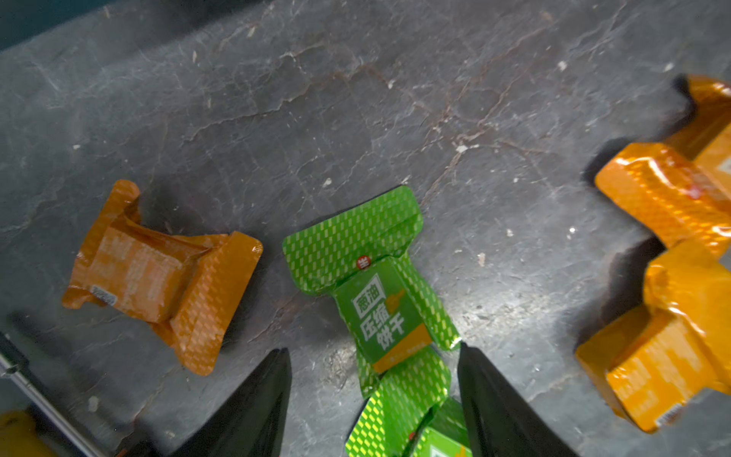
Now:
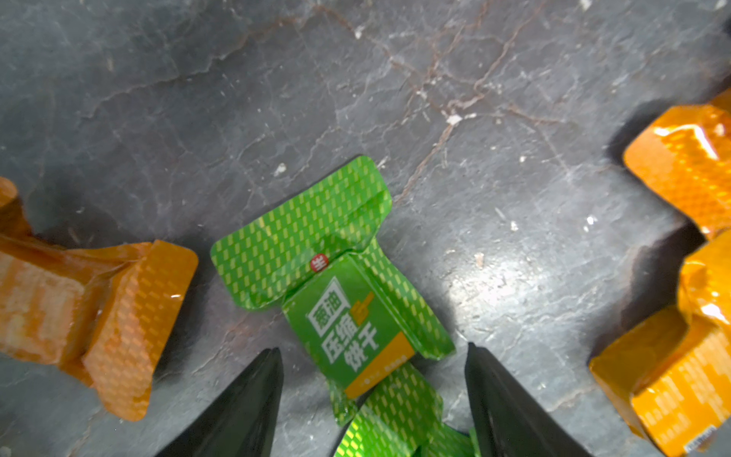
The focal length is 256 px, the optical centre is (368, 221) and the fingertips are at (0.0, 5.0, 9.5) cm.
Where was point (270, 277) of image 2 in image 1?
[323, 268]
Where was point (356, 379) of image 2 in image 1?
[384, 356]
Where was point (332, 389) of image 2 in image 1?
[361, 363]
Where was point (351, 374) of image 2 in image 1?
[381, 352]
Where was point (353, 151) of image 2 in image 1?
[383, 170]
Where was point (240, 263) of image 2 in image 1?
[302, 255]
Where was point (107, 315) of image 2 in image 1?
[193, 287]
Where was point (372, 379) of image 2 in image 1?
[396, 358]
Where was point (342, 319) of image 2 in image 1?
[378, 307]
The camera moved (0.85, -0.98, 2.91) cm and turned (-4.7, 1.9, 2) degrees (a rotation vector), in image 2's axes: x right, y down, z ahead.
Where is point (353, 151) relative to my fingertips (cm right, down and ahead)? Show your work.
Match in image 1: (383, 170)
Lens distortion: small
With the camera's turn undone = (383, 170) rotated by (4.7, -1.9, -2) degrees = (373, 147)
Shift in x = 373 − 353 = 20 px
Pixels from centre = 373 − 368 = 5 px
Depth = (focal length × move right − pixels from centre × move ahead) / shift = (256 × 0.85 − 5 × 2.91) / 20 = (217.6 − 14.55) / 20 = 203.05 / 20 = 10.2 cm
Right of the camera ≈ -0.6 cm
Down from the camera ≈ -2.6 cm
From the fingertips = (right, down, depth) − fingertips = (-0.6, -2.6, 10.2) − (0.0, 5.0, 9.5) = (-0.6, -7.6, 0.7) cm
Between the fingers? no
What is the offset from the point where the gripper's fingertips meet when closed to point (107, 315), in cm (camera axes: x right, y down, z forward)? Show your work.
Match in image 1: (193, 287)
Lens distortion: small
With the camera's turn undone = (193, 287) rotated by (4.7, -1.9, -2) degrees = (186, 272)
Shift in x = 186 − 107 = 79 px
Pixels from centre = 186 − 368 = -182 px
Depth = (focal length × move right − pixels from centre × move ahead) / shift = (256 × 0.85 − (-182) × 2.91) / 79 = (217.6 − (-529.62)) / 79 = 747.22 / 79 = 9.5 cm
Right of the camera ≈ -9.7 cm
Down from the camera ≈ 3.3 cm
From the fingertips = (right, down, depth) − fingertips = (-9.7, 3.3, 9.5) − (0.0, 5.0, 9.5) = (-9.7, -1.7, 0.0) cm
Between the fingers? no
